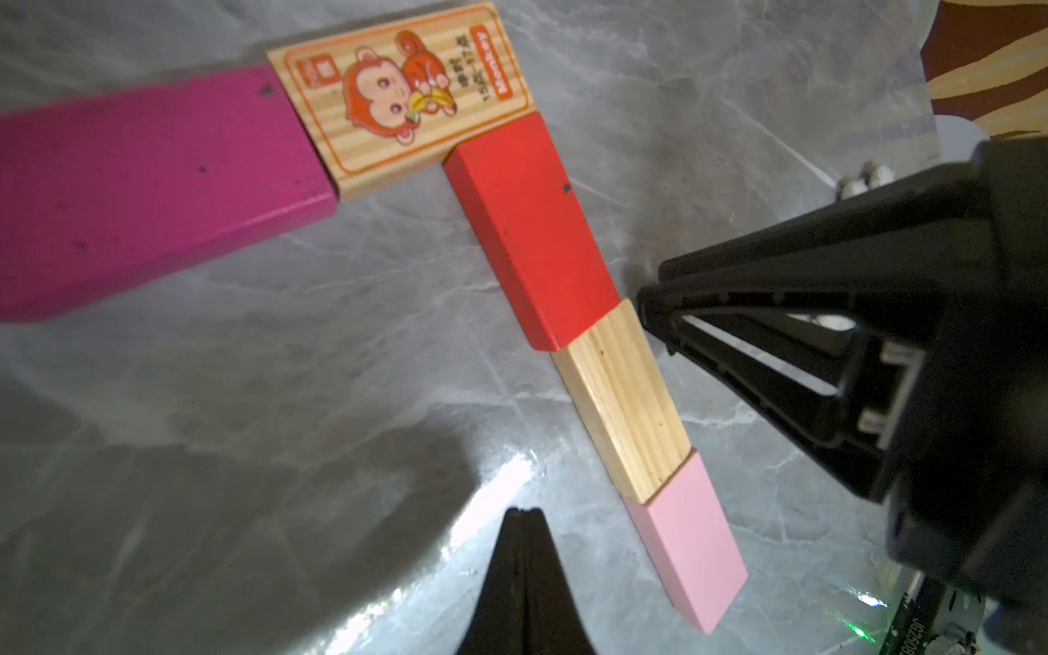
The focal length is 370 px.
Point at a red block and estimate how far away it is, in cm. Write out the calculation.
Location: (507, 176)
Endpoints: (487, 256), (583, 214)
Apparent span = √((583 − 487)² + (256 − 214)²) = 105 px
Actual span ≈ 3.2 cm
Distance from the camera = focal length × actual span ÷ apparent span = 370 × 3.2 ÷ 105 = 11.3 cm
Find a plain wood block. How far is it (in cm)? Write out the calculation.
Location: (609, 369)
Endpoints: (590, 328), (665, 481)
Apparent span = √((665 − 590)² + (481 − 328)²) = 170 px
Actual span ≈ 5.9 cm
Distance from the camera = focal length × actual span ÷ apparent span = 370 × 5.9 ÷ 170 = 12.8 cm
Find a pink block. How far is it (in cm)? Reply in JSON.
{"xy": [150, 178], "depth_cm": 6.9}
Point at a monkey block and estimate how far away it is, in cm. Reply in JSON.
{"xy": [394, 89], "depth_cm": 8.9}
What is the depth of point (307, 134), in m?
0.082
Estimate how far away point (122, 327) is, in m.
0.078
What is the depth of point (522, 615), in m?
0.065
